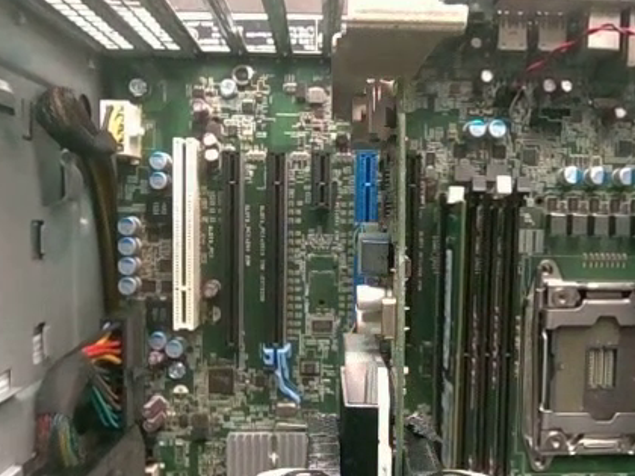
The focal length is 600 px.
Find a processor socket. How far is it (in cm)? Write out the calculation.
Location: (599, 337)
Edges: (600, 281), (600, 454)
Size in pixels = 454 - 281 = 173 px
Actual size ≈ 8.3 cm
Distance = focal length × actual size / size in pixels = 600 × 8.3 / 173 = 28.8 cm
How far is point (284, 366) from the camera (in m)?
0.269
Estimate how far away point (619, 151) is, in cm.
28.1
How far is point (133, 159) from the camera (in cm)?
26.9
